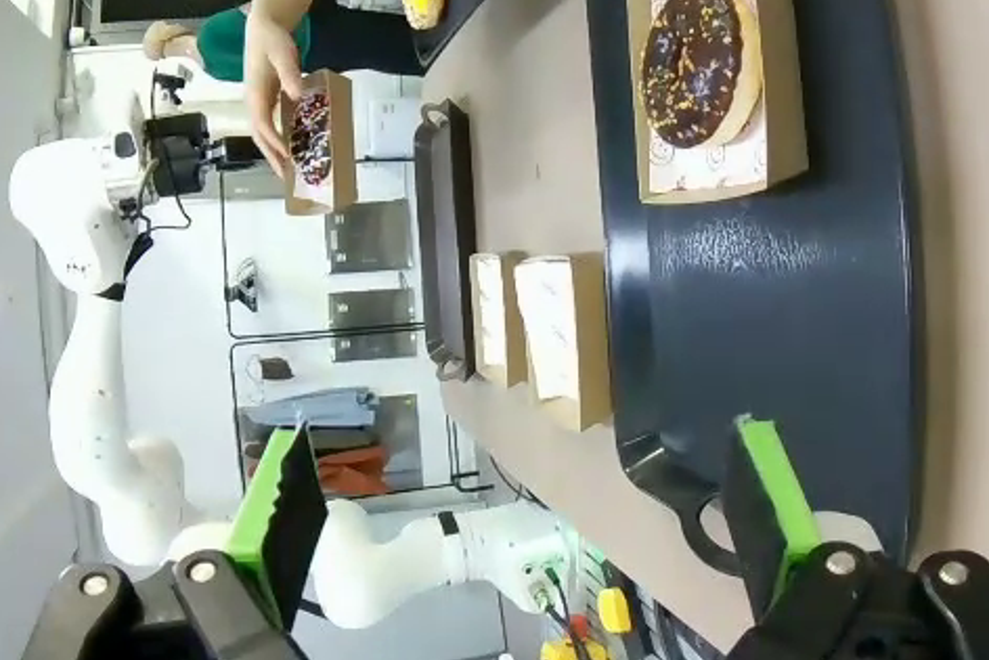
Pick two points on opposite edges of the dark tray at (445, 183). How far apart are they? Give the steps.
Physical span: about 39.4 cm
Edge pixels: (439, 104), (455, 378)
Apparent span = sqrt((455 - 439)^2 + (378 - 104)^2) = 274 px
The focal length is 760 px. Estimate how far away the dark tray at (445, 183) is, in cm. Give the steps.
Depth = focal length * physical span / apparent span = 760 * 39.4 / 274 = 109.3 cm
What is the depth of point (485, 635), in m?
4.225
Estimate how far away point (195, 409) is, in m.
4.024
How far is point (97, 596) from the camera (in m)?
0.082
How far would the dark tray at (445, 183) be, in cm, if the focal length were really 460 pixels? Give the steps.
Depth = focal length * physical span / apparent span = 460 * 39.4 / 274 = 66.1 cm
